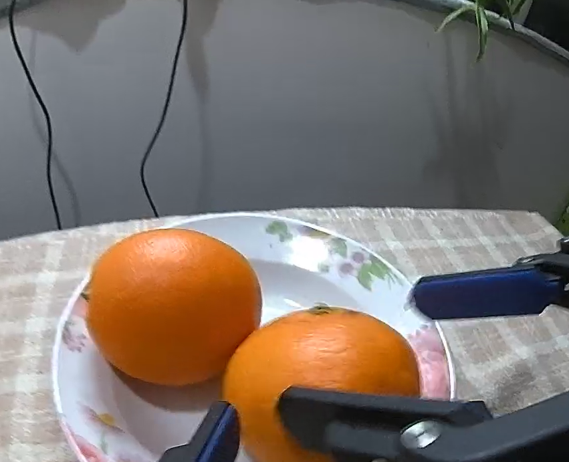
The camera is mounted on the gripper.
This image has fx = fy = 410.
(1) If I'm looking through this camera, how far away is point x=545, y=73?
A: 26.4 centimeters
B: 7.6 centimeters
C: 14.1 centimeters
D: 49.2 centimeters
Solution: D
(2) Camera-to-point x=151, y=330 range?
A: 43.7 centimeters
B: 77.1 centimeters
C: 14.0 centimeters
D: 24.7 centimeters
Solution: C
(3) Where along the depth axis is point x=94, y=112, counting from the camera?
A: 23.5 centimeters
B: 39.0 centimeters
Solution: B
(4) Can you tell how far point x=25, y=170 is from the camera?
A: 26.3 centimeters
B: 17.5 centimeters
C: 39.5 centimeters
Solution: C
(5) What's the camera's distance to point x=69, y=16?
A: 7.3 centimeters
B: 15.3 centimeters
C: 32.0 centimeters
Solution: C
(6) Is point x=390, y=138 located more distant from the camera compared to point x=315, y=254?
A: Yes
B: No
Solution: A
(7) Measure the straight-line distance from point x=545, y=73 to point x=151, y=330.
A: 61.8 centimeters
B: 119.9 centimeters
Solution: A
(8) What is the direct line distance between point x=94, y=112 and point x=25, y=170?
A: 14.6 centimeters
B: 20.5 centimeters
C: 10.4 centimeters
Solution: C
